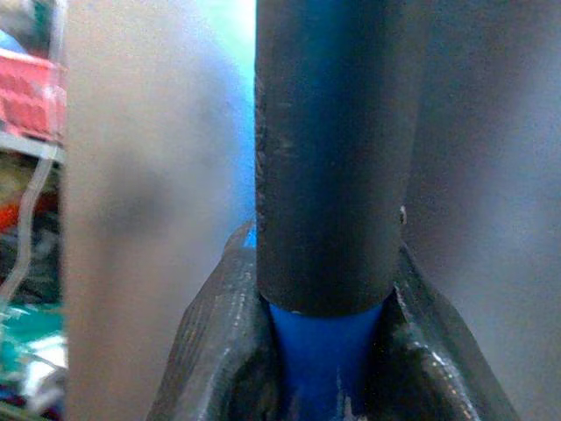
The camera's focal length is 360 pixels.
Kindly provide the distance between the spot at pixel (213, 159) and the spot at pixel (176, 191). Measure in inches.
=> Around 1.4 in.
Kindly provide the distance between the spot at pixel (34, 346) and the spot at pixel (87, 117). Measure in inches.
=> Around 22.2 in.
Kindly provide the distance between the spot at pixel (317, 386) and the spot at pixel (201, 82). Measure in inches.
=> Around 7.2 in.
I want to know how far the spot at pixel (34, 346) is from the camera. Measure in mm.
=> Around 610 mm.
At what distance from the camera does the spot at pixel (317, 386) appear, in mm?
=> Around 61 mm.
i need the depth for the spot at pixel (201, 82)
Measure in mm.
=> Around 204 mm.
